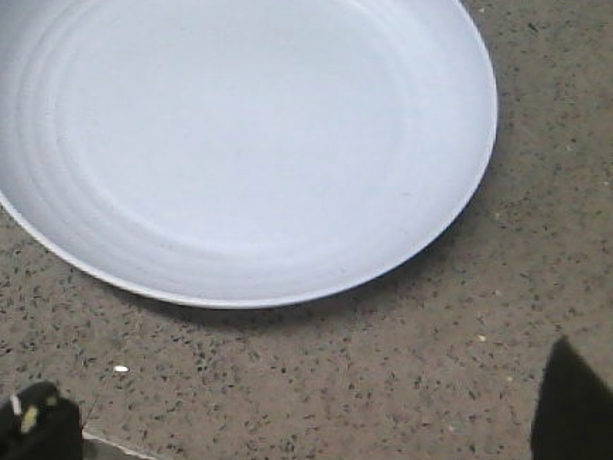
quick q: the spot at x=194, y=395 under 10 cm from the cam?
no
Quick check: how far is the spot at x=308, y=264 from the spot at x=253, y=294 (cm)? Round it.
3 cm
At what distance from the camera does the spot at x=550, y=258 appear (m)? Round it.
0.31 m
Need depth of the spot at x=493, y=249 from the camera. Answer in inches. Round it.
12 in
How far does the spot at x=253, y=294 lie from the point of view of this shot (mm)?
265 mm
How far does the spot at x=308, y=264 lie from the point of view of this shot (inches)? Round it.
11 in
